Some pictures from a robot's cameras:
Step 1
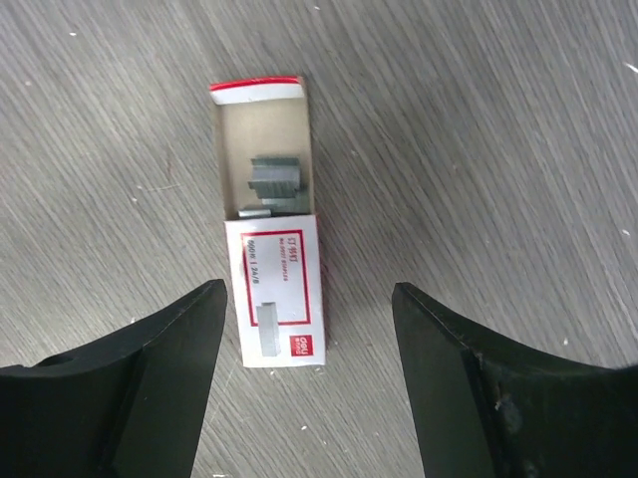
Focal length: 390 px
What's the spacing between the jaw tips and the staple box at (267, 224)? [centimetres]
Approximately 3.3 cm.
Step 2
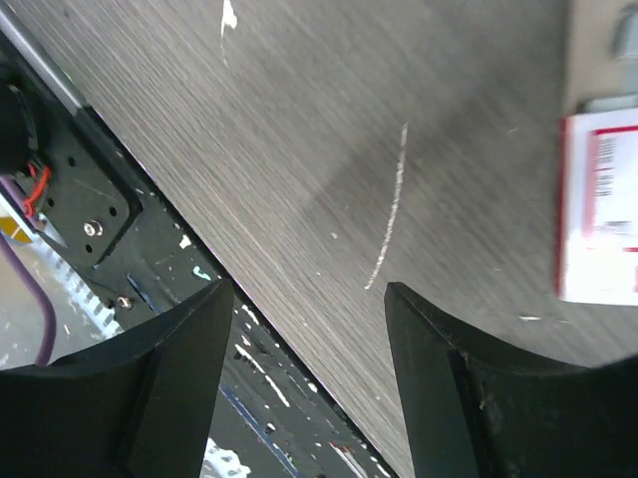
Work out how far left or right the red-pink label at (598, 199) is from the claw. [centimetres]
10.8 cm to the right.
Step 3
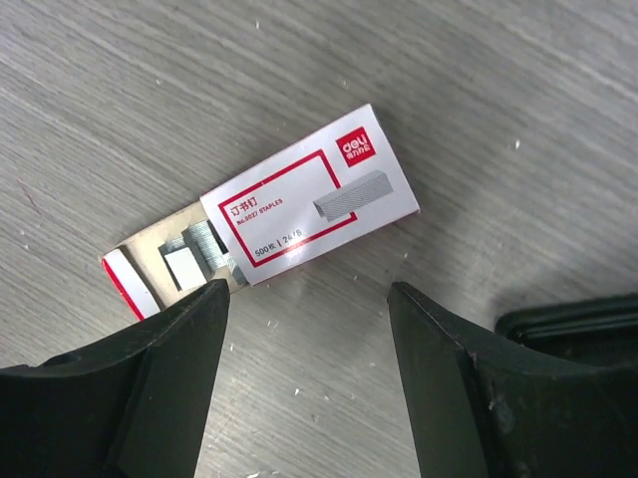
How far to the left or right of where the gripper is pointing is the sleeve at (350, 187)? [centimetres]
1.4 cm to the right.
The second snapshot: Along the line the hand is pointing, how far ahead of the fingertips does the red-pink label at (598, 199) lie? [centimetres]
Approximately 2.2 cm.
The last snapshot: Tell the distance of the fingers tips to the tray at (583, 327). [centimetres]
Approximately 9.7 cm.
